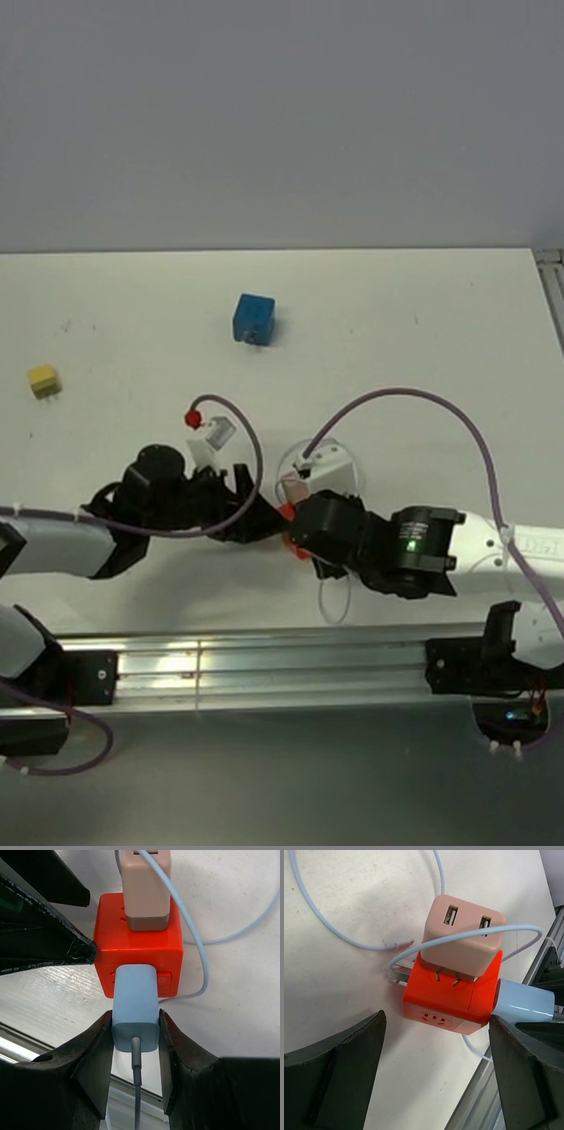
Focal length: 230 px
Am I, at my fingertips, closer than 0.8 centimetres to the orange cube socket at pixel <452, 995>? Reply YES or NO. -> NO
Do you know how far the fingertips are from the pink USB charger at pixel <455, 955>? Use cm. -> 4.4 centimetres
